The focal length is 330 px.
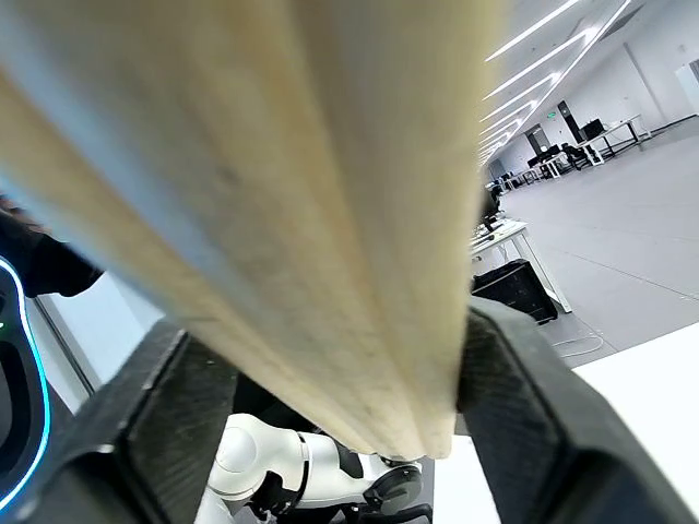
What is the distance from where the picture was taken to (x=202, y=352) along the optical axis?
69mm

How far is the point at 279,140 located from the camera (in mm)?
40

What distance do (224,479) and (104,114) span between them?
353mm

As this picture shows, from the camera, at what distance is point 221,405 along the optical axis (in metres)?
0.08

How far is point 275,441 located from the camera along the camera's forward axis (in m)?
0.36

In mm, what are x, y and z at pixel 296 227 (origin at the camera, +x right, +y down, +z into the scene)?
(-6, -7, 43)

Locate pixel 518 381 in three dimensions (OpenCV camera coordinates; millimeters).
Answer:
(30, 17, 57)

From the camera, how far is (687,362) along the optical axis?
0.48 m

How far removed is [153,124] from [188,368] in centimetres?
4.5

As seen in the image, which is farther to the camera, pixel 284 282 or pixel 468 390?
pixel 468 390

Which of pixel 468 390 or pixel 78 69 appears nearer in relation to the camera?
pixel 78 69

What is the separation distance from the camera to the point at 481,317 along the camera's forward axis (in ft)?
0.22

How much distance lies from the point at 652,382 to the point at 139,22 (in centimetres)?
68.2

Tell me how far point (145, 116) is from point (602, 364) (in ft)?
2.44

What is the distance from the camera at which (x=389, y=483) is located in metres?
0.47

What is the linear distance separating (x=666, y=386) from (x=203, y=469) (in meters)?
0.64

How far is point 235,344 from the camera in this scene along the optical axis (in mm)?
61

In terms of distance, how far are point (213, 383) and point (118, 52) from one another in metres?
0.06

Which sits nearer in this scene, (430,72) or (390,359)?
(430,72)

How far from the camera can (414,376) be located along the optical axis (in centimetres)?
6.8

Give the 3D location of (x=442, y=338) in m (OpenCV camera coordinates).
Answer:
(0.018, 0.010, 0.061)
